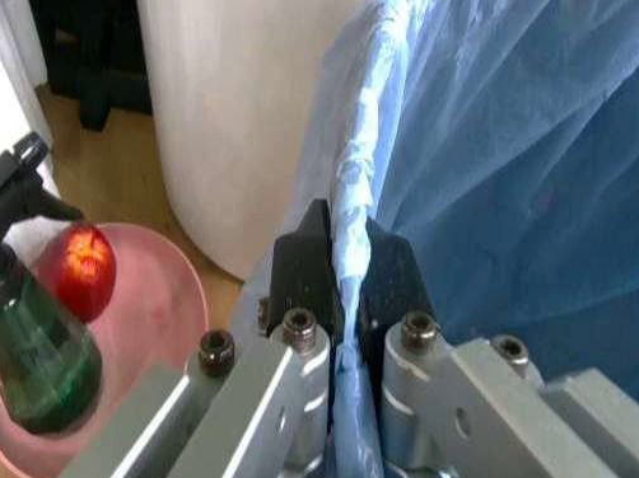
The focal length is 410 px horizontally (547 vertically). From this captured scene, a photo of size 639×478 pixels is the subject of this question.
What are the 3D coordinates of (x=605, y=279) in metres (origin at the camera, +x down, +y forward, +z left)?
(0.017, 0.239, -0.161)

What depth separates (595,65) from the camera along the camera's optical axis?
189 mm

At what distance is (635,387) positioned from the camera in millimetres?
237

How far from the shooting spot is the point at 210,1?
0.279 meters

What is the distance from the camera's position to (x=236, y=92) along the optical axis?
31.8 cm

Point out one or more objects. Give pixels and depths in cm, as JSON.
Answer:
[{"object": "pink dish", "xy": [158, 307], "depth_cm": 45.3}, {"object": "green spray bottle", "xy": [18, 336], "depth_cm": 28.8}]

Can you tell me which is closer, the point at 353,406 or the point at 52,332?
the point at 353,406

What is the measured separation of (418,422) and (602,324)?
0.698 ft

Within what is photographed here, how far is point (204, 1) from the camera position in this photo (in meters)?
0.281

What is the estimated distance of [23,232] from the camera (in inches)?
15.47

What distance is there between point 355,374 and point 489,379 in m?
0.035

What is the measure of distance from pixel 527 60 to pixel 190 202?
357mm

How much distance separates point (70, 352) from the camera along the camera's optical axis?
0.335 metres

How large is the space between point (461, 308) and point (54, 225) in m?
0.399

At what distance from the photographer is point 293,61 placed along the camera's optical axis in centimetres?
28.8

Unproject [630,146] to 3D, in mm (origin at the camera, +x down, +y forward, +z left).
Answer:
(-34, 206, -152)

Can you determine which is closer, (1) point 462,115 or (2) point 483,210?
(1) point 462,115

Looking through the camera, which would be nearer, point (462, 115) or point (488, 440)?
point (488, 440)
